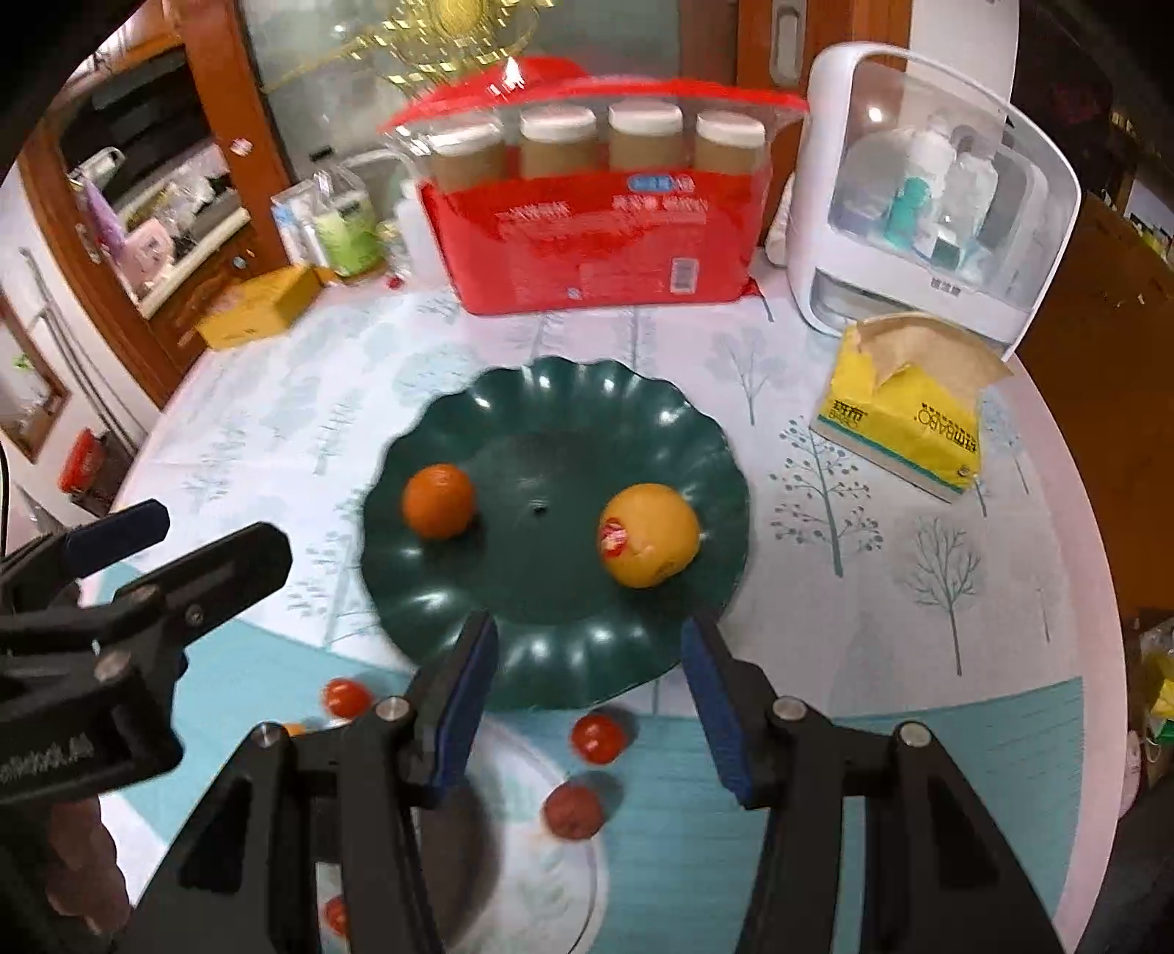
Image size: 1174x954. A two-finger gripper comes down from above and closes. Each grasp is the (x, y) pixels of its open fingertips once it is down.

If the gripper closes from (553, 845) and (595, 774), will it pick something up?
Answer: Yes

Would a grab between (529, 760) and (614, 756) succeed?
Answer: No

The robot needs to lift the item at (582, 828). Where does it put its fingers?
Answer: [[533, 784], [621, 833]]

